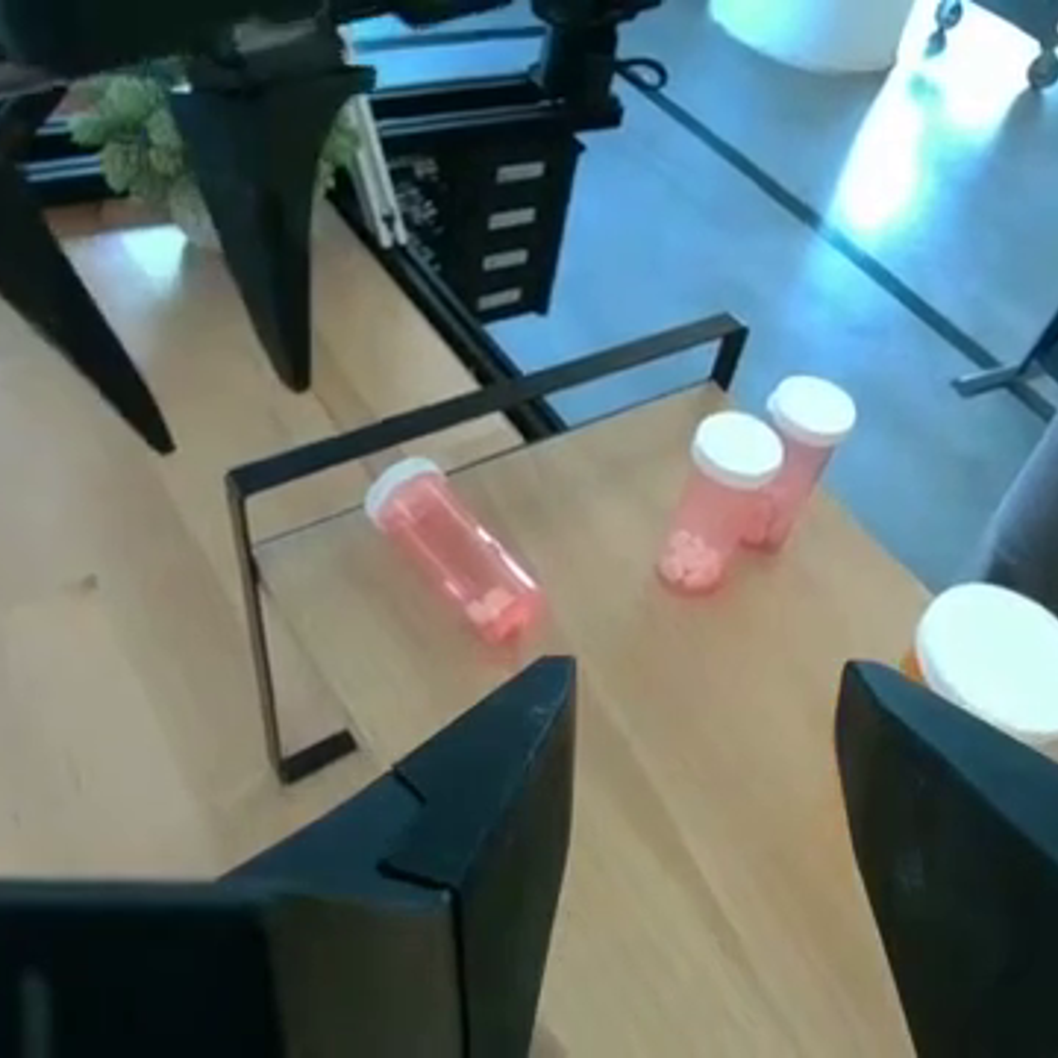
Query: If the white cap at pixel x=1000, y=650 were exchanged with the bottle at pixel x=739, y=445, would the white cap at pixel x=1000, y=650 have to travel rightward in the camera's view?
Result: no
Query: Which is nearer to bumping into the top border of the picture: the white cap at pixel x=1000, y=650 or the bottle at pixel x=739, y=445?
Result: the bottle
Query: Suppose the left side of the image were blacked out. Would the white cap at pixel x=1000, y=650 be hidden?
Result: no
